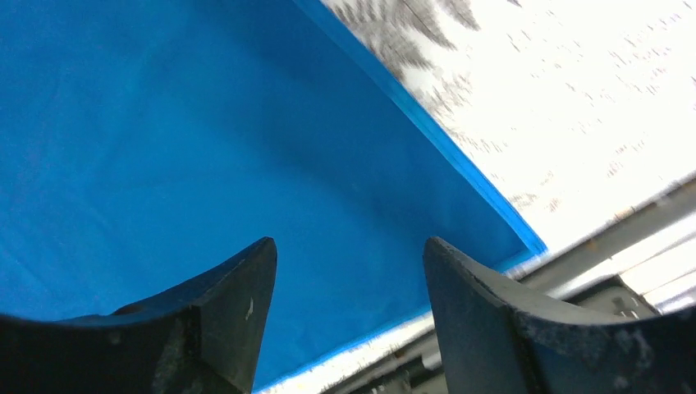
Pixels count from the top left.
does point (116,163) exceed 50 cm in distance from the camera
Nope.

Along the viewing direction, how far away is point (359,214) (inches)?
8.8

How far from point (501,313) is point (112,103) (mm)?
216

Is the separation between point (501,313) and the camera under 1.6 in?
Nope.

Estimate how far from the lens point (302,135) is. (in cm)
19.5

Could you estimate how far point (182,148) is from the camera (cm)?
20.6

